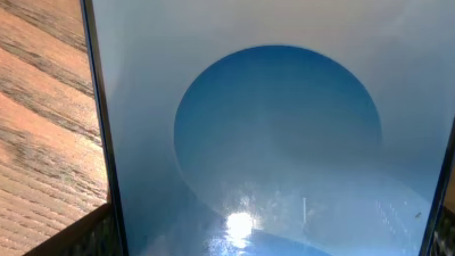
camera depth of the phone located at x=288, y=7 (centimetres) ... 7
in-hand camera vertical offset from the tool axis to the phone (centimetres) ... up: 6
